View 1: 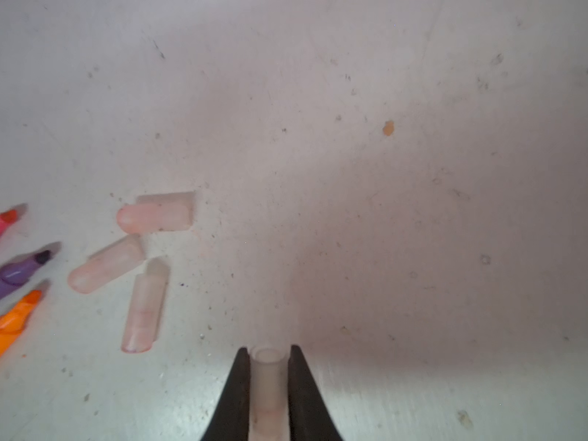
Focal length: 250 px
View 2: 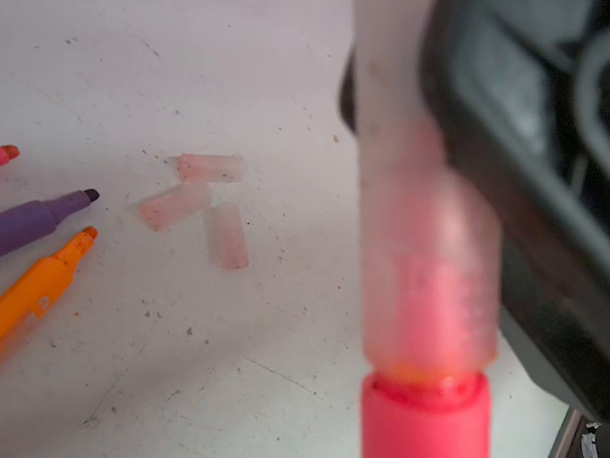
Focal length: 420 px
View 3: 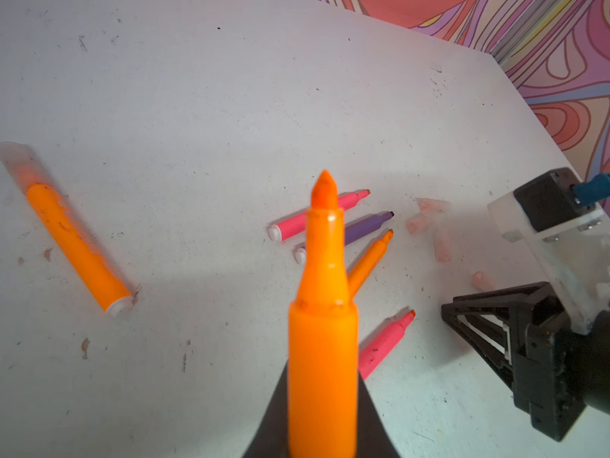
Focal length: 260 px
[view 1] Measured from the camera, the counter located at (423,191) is 136 millimetres away.
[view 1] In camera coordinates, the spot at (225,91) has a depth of 142 millimetres.
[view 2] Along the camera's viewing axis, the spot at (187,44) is 361 millimetres out.
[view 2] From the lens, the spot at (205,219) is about 280 millimetres away.
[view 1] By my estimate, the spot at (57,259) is 133 millimetres from the camera.
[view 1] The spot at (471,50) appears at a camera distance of 143 millimetres.
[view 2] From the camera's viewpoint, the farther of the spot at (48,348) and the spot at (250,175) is the spot at (250,175).
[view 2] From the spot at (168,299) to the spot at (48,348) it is 51 millimetres.
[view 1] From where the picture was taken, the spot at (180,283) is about 132 millimetres away.
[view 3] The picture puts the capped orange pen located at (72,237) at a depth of 171 millimetres.
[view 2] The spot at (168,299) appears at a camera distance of 243 millimetres.
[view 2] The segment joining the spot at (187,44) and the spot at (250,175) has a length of 110 millimetres.
